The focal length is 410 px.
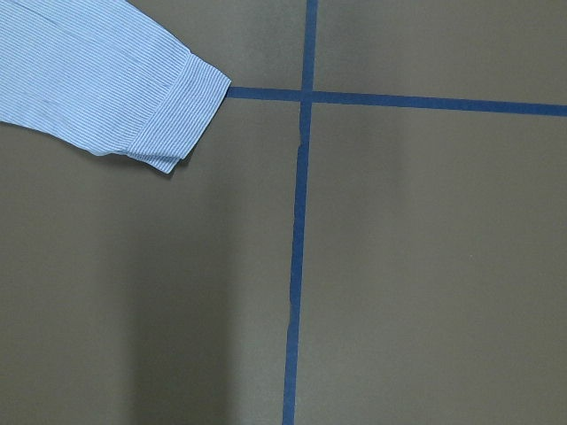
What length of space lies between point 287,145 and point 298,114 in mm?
29

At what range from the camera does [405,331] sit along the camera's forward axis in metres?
0.357

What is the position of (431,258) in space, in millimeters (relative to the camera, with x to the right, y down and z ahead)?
(129, 42, 359)

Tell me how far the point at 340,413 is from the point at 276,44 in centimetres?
32.8

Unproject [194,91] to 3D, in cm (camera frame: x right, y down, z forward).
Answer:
(-8.0, -10.6, 36.3)

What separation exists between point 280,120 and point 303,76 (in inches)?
1.77

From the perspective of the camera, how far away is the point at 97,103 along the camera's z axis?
1.189 feet

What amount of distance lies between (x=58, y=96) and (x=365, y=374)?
365 mm

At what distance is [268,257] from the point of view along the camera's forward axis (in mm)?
358

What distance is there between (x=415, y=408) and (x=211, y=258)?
220 millimetres

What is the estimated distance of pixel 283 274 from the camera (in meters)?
0.358

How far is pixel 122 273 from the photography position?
357 millimetres

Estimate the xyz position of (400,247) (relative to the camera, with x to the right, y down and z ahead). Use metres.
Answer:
(0.102, 0.032, 0.360)

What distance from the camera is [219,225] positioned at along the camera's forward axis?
359 mm

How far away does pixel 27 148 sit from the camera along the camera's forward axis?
0.361 meters

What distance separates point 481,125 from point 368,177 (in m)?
0.111

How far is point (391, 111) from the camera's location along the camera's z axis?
0.365 meters

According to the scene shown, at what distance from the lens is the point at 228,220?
0.360 meters
